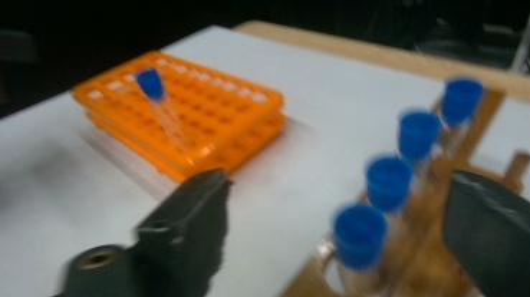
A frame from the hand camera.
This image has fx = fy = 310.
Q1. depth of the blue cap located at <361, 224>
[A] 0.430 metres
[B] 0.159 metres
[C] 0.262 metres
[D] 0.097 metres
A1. D

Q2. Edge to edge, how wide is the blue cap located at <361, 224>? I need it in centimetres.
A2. 1.5 centimetres

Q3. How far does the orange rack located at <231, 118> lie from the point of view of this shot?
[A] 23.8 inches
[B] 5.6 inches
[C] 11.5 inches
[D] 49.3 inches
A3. C

